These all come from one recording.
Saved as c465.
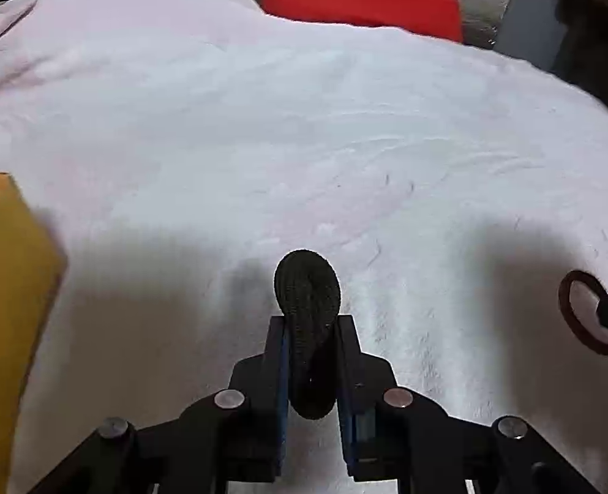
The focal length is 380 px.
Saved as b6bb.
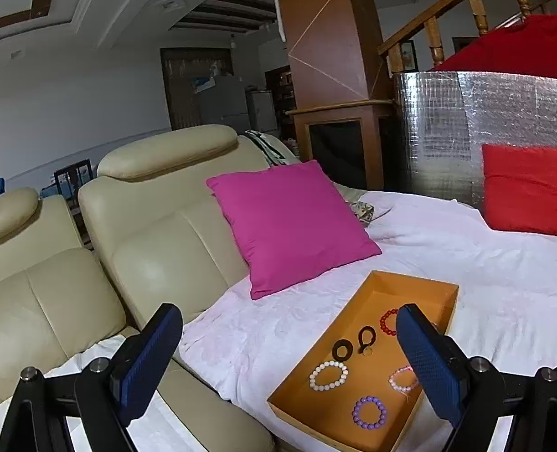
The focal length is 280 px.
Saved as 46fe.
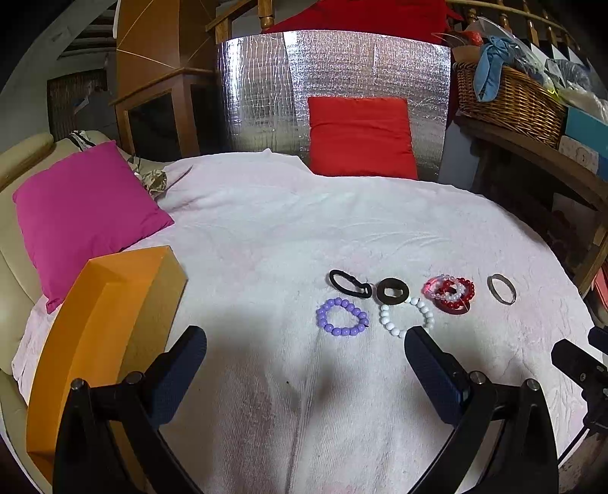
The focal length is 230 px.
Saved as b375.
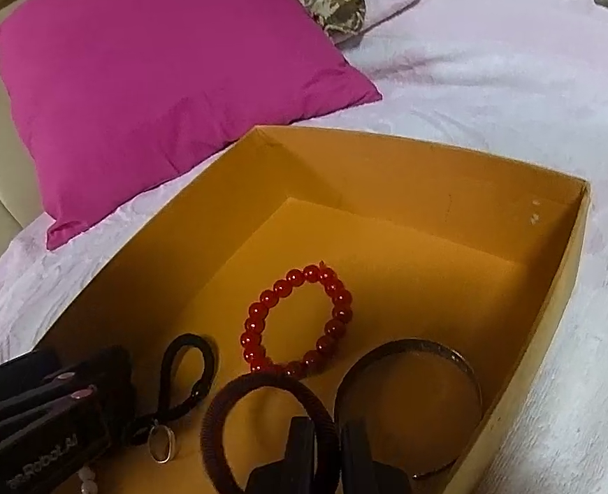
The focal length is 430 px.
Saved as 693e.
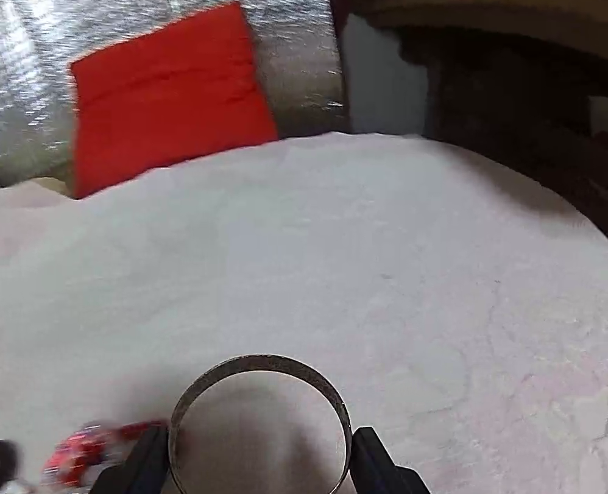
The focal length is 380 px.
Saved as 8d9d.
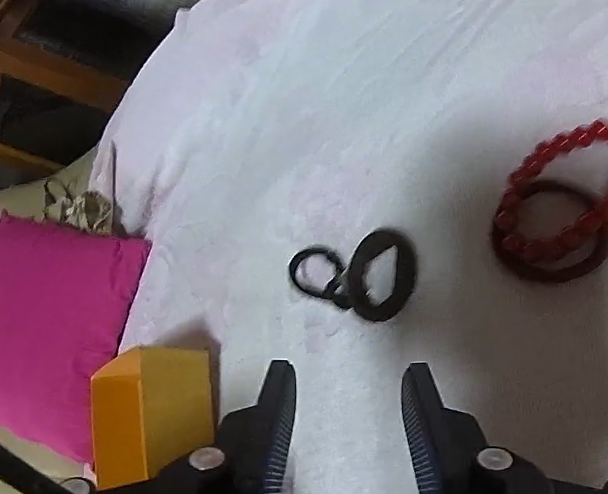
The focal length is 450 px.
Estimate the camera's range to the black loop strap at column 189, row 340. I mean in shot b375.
21.8 centimeters

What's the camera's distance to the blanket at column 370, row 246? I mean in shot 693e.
29.9 centimeters

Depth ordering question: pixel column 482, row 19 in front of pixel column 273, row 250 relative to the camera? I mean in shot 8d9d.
yes

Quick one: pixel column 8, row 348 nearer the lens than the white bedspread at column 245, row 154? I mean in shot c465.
yes

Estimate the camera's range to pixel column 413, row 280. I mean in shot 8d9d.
21.9 centimeters

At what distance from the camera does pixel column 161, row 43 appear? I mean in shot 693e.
68.4 centimeters

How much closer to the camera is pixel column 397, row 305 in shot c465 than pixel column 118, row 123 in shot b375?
20.8 centimeters

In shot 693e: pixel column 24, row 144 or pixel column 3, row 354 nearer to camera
pixel column 3, row 354

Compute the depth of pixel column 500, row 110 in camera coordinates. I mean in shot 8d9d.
20.2 centimeters

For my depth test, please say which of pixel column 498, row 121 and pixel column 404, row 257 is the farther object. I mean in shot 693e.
pixel column 498, row 121

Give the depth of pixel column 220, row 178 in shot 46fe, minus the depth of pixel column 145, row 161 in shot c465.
34.8 centimeters

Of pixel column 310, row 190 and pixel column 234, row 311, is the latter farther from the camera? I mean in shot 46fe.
no

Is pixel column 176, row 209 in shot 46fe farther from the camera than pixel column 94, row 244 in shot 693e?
yes

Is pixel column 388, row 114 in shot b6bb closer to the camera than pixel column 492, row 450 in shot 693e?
no

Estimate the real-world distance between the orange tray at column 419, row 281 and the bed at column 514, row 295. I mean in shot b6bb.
25.8 centimeters

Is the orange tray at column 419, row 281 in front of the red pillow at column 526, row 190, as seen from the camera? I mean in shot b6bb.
yes

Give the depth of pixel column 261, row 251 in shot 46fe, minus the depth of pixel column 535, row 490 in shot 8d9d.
31.3 centimeters

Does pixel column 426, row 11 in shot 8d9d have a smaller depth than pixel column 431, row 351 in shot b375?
no

